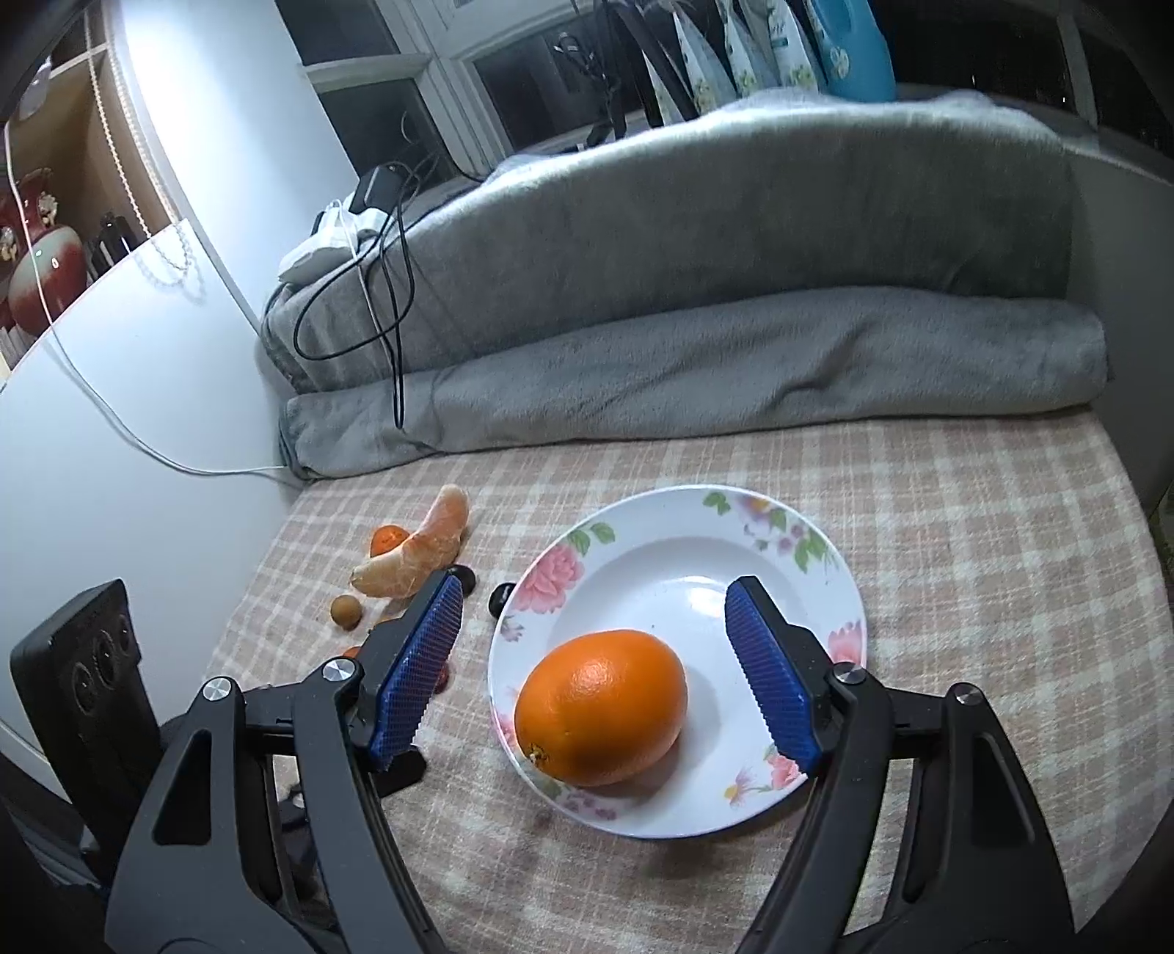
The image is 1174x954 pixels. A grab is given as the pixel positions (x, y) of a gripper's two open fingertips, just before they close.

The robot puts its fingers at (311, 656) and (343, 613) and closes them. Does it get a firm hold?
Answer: No

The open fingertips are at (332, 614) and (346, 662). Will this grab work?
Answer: No

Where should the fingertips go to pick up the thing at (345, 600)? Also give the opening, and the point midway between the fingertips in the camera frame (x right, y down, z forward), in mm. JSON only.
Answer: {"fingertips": [[331, 634], [365, 590]], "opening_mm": 48, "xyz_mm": [-192, 118, 308]}

